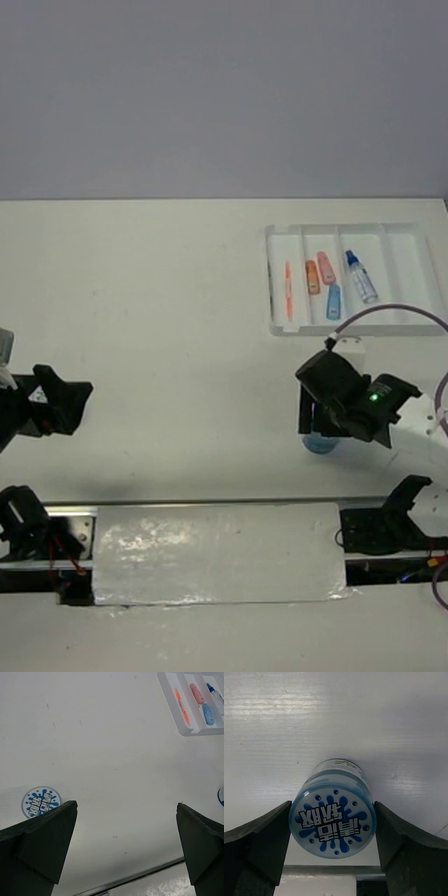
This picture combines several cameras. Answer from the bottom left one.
In the pointing direction, the distance still to close between the jaws and the metal strip near (137,875) is 1.5 cm.
The left/right displacement of the metal strip near (137,875) relative to the tool tip is 1.6 cm right.
